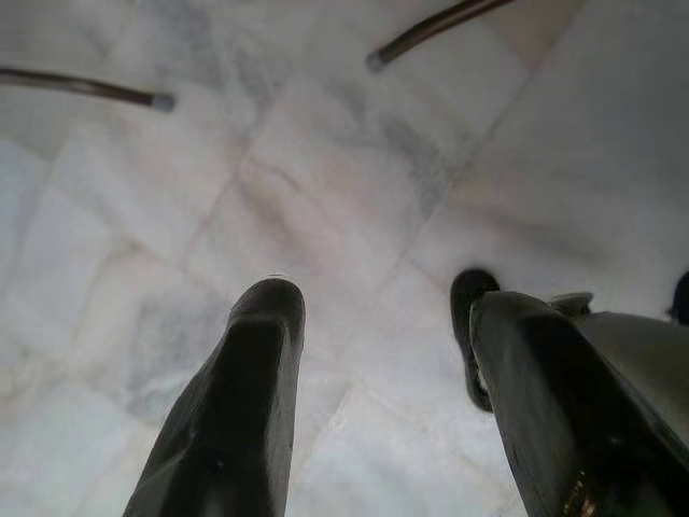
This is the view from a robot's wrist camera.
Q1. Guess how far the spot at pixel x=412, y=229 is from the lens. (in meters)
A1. Close to 0.631 m.

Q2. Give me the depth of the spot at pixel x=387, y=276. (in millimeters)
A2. Its depth is about 640 mm.

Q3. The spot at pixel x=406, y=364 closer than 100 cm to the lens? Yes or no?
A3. yes

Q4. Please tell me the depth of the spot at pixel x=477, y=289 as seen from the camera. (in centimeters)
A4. Maybe 60.6 cm.

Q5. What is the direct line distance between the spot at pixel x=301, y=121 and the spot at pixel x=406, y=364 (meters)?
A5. They're about 0.389 m apart.

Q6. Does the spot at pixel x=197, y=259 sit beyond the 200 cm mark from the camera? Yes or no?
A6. no

